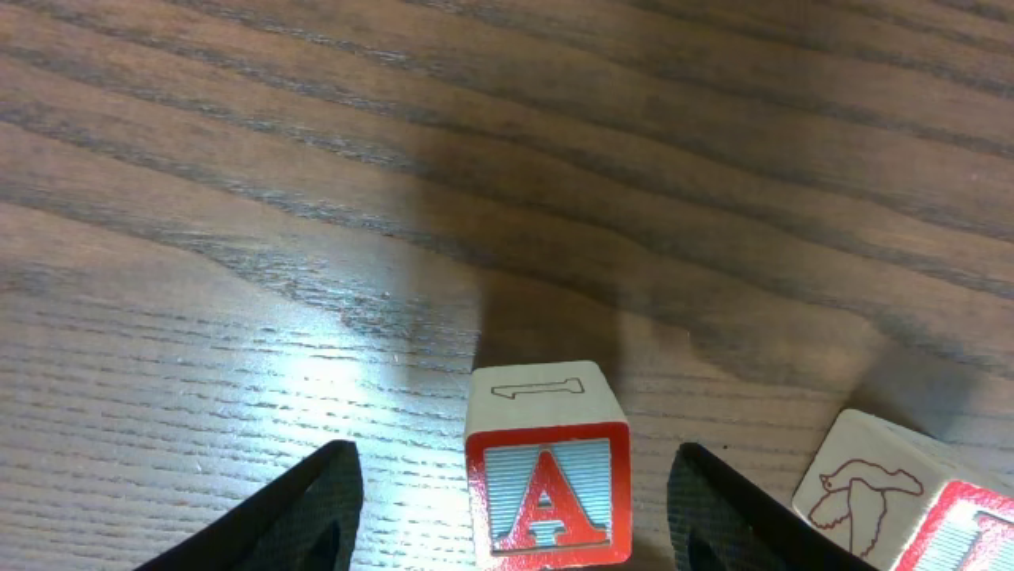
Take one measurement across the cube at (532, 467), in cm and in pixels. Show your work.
Actual size ≈ 2.9 cm
Endpoints: (468, 471), (629, 461)
Size in the image = √((629 − 468)² + (471 − 461)²) = 161 px
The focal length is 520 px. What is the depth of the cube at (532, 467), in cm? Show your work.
Distance from the camera = focal length × actual size / size in the image = 520 × 2.9 / 161 = 9.4 cm
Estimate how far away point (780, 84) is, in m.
0.108
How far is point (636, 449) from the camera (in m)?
0.125
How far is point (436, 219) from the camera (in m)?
0.111
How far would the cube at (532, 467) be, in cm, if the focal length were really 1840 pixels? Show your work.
Distance from the camera = focal length × actual size / size in the image = 1840 × 2.9 / 161 = 33.1 cm
